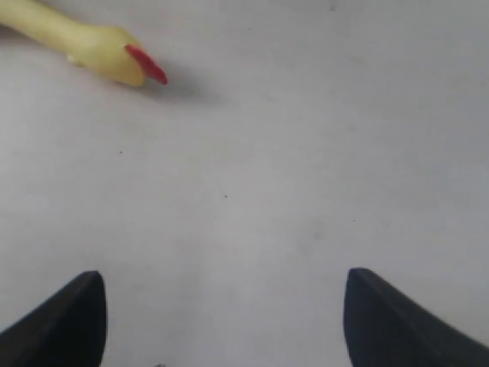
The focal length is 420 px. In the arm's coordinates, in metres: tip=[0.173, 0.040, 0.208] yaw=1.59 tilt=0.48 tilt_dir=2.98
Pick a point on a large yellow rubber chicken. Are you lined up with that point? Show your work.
Large yellow rubber chicken: pixel (105, 49)
Where the gripper would land: (192, 258)
Gap right in the picture ≈ -0.067 m
Gap up in the picture ≈ 0.147 m
Picture right, in the arm's axes = (cos(yaw), sin(yaw)) = (cos(1.59), sin(1.59)) = (-0.019, 1.000)
Picture up, in the arm's axes = (-sin(yaw), cos(yaw)) = (-1.000, -0.019)
Move = gap right × picture right + gap up × picture up = -0.067 × (-0.019, 1.000) + 0.147 × (-1.000, -0.019) = (-0.146, -0.070) m
Target = tip + move = (0.173, 0.040) + (-0.146, -0.070) = (0.027, -0.030) m
Distance to move = √((-0.146)² + (-0.070)²) = 0.162 m
Lined up (within 0.02 m)? 0.162 ≥ 0.02, so no
